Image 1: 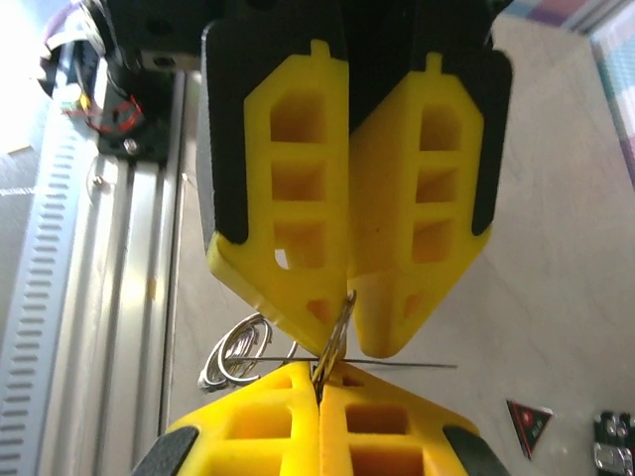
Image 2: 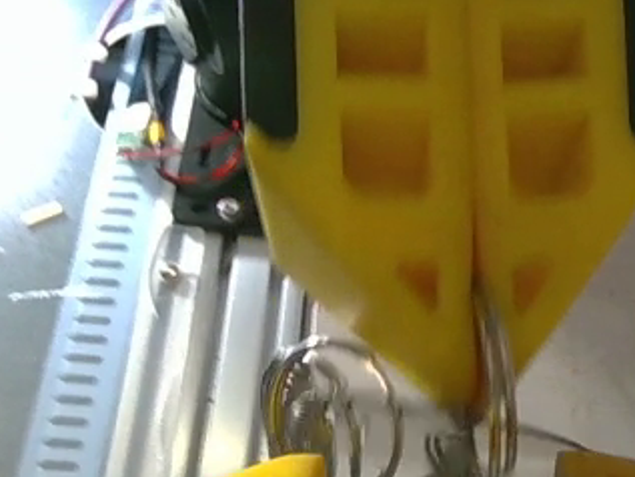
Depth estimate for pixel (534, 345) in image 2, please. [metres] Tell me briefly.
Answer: It's 0.091 m away.
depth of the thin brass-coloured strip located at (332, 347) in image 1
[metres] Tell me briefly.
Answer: The camera is 0.081 m from the thin brass-coloured strip located at (332, 347) in image 1.
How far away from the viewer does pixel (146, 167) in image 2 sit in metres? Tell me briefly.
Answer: It's 0.487 m away.
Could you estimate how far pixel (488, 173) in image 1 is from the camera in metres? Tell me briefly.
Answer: It's roughly 0.087 m from the lens.
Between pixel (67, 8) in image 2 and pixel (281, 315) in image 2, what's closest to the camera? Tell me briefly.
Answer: Pixel (281, 315) in image 2, by the look of it.
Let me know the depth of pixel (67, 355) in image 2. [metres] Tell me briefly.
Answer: It's roughly 0.440 m from the lens.
